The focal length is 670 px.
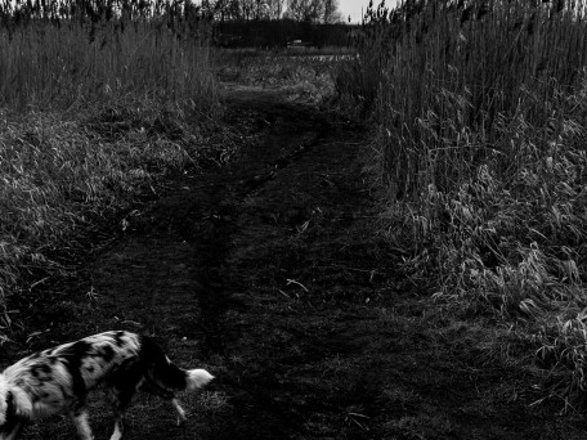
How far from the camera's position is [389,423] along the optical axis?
340cm

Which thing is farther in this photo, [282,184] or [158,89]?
[158,89]

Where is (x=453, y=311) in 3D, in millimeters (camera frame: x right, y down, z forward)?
(1092, 624, 4624)

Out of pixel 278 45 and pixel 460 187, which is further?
pixel 278 45

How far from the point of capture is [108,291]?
15.8 ft

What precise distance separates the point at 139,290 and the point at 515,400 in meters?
2.64

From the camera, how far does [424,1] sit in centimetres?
791

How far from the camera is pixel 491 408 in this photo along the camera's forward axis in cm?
359

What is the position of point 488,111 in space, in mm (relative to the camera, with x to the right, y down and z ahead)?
(1819, -1019, 6249)

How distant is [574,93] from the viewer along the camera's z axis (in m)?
6.06

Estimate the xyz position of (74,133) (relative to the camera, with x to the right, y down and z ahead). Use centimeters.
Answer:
(-253, -100, 759)

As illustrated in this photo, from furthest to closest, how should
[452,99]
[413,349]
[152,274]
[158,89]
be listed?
1. [158,89]
2. [452,99]
3. [152,274]
4. [413,349]

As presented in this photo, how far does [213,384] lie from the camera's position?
12.1 ft

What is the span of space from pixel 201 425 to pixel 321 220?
333cm

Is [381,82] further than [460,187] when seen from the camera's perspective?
Yes

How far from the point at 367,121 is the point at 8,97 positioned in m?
5.40

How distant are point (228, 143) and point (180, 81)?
1.42m

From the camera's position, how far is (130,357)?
10.2 ft

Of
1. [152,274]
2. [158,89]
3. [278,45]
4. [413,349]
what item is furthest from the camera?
[278,45]

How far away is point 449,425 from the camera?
11.2 ft

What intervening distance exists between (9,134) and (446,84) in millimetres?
4364

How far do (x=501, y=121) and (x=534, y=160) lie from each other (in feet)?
1.65

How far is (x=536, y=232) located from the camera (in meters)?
5.02
